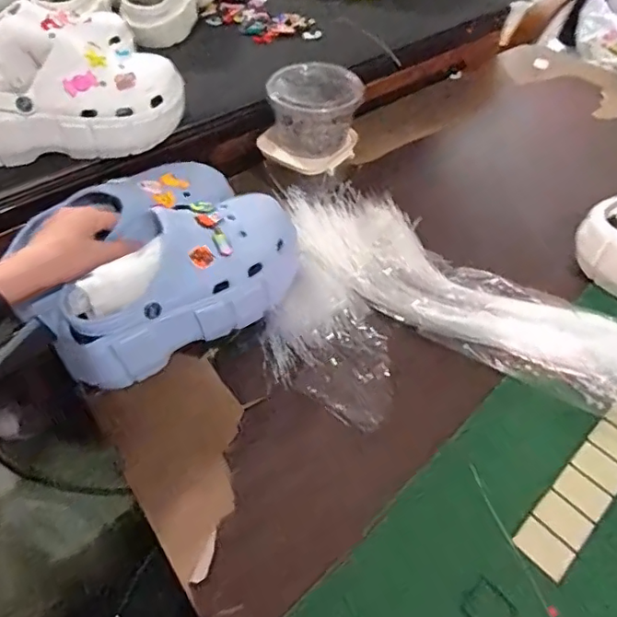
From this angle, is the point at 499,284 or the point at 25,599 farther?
the point at 25,599

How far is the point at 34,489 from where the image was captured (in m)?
0.77

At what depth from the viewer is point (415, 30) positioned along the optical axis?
87.9 cm

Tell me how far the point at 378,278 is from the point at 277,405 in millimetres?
160

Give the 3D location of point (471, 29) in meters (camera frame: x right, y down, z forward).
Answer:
(0.273, -0.468, 0.870)

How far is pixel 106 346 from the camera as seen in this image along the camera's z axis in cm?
48.6

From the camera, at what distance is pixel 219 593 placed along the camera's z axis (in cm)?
42.7

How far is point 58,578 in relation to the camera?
738 millimetres

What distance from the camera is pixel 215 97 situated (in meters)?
0.68

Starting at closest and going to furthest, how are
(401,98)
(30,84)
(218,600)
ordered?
(218,600) < (30,84) < (401,98)

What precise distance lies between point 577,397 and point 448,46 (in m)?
0.61

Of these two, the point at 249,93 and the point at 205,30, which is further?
the point at 205,30

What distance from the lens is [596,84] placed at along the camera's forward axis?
87.9cm

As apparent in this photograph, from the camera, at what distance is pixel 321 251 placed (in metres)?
0.60

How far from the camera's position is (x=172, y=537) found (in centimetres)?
44.7

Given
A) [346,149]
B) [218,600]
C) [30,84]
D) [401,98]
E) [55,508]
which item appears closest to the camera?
[218,600]

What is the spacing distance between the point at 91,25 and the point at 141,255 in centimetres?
35.0

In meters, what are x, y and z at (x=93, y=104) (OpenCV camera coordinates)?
(-0.229, -0.217, 0.541)

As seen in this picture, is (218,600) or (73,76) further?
(73,76)

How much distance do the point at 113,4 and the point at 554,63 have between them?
748mm

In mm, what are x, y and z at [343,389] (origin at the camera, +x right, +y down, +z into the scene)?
(32, 74, 525)

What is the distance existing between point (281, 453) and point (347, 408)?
0.07 meters

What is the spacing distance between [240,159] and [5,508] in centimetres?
58.0
